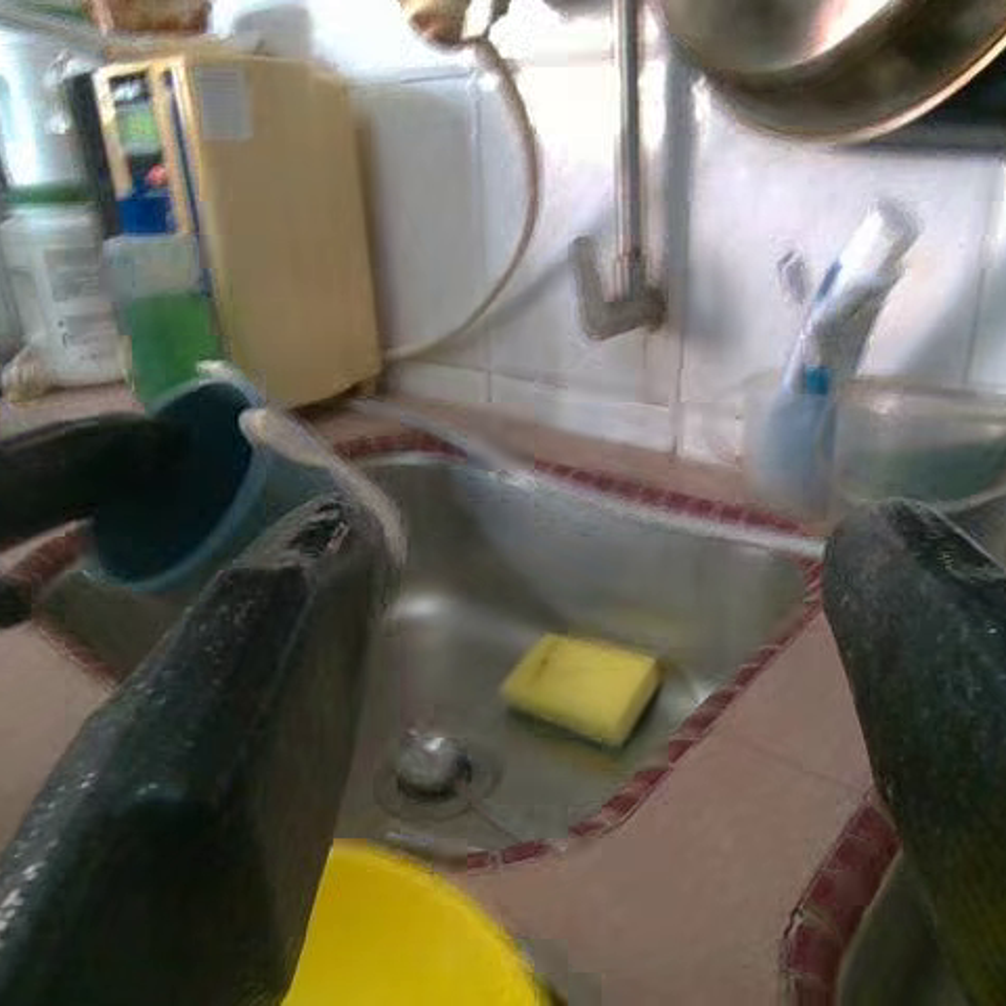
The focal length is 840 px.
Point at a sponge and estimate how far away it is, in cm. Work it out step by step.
Location: (581, 688)
Endpoints: (520, 658), (648, 710)
Size in the image = √((648 - 520)² + (710 - 658)²) = 138 px
Actual size ≈ 10.2 cm
Depth = focal length × actual size / size in the image = 840 × 10.2 / 138 = 62.1 cm
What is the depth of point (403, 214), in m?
0.750
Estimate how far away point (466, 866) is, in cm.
28.0
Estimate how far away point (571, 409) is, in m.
0.695
